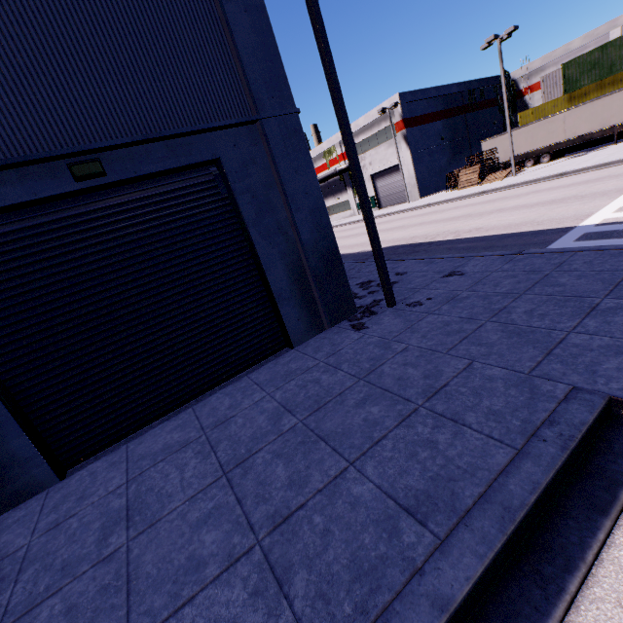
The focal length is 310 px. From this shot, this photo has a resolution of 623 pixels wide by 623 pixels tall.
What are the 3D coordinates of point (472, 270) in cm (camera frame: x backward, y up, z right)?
(-844, 112, 436)

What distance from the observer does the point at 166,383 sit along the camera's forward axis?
6547 mm

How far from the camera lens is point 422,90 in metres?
34.1

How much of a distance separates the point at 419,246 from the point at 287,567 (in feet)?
45.0

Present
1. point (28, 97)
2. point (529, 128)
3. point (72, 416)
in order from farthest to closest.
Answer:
point (529, 128), point (72, 416), point (28, 97)

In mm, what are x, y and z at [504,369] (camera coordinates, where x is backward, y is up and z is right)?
(-4344, -808, 2694)

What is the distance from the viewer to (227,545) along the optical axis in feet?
10.6

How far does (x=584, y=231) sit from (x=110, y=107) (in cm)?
1220

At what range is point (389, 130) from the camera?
35.4m

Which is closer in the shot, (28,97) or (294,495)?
(294,495)

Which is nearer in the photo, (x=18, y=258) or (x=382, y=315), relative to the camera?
(x=18, y=258)

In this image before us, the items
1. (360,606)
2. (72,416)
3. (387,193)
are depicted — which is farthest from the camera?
(387,193)

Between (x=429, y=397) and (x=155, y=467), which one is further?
(x=155, y=467)

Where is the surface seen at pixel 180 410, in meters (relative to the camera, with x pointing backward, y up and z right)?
(-6.61, -2.10, -2.78)

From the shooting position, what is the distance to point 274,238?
7.09 meters

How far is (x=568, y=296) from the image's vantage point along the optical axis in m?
5.59

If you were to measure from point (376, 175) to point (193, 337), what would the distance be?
3939 cm

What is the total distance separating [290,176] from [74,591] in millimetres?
7252

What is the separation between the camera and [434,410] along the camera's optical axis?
160 inches

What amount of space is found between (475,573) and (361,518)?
3.35 ft

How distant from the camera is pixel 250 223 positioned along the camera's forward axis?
22.2 ft

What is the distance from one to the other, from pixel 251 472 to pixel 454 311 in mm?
4927

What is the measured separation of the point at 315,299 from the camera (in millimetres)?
7797
